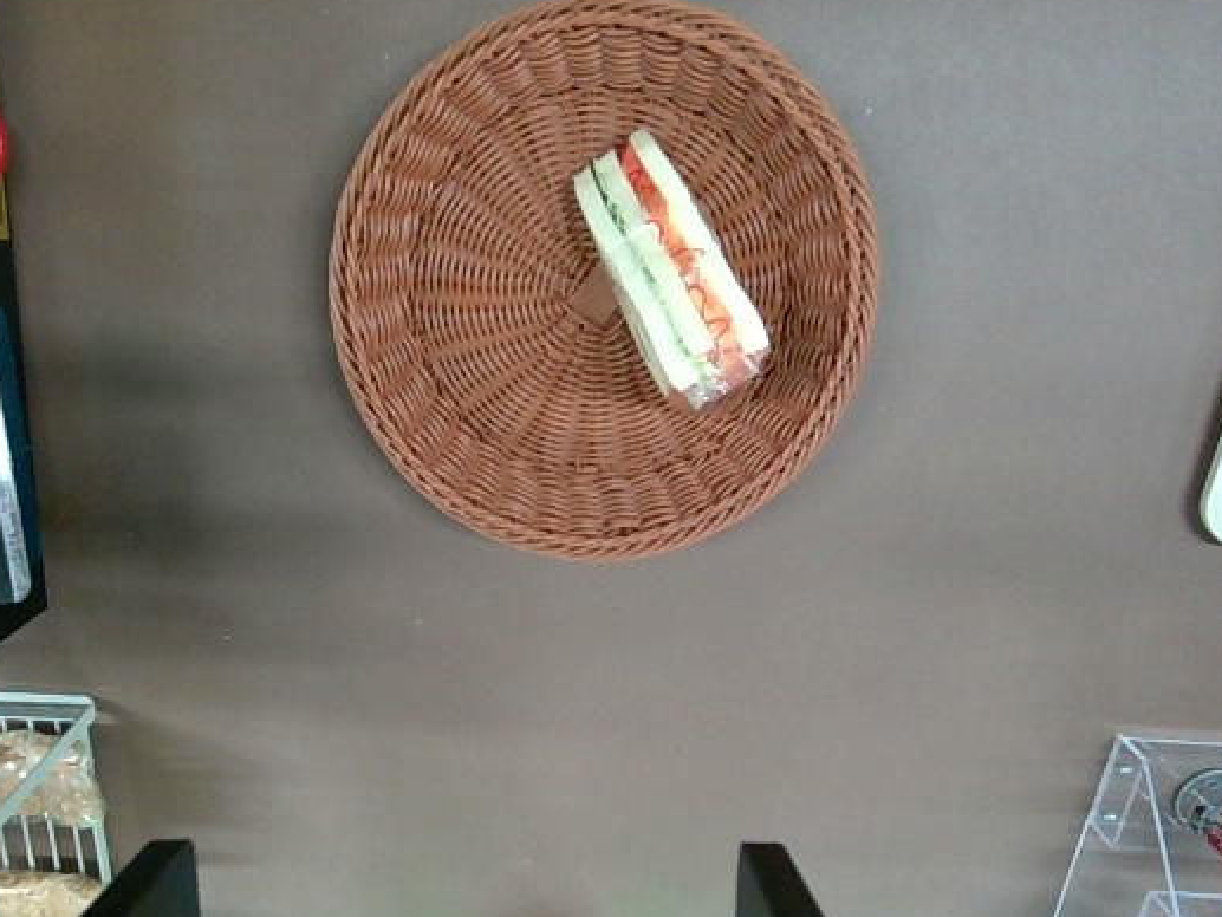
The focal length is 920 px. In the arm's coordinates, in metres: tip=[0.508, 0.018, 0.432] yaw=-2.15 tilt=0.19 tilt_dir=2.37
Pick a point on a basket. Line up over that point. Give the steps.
Basket: pixel (502, 386)
Where the gripper would land: (542, 412)
Error right in the image ~ -0.024 m
Error up in the image ~ 0.017 m
Image right, in the arm's axes = (cos(yaw), sin(yaw)) = (cos(-2.15), sin(-2.15)) = (-0.547, -0.837)
Image up, in the arm's axes = (-sin(yaw), cos(yaw)) = (0.837, -0.547)
Move = error right * image right + error up * image up = -0.024 * (-0.547, -0.837) + 0.017 * (0.837, -0.547) = (0.027, 0.011) m
New position = tip + move = (0.508, 0.018) + (0.027, 0.011) = (0.535, 0.029) m
Distance to move = sqrt(0.027**2 + 0.011**2) = 0.029 m
Lined up before moving (within 0.02 m)? 0.029 >= 0.02, so no
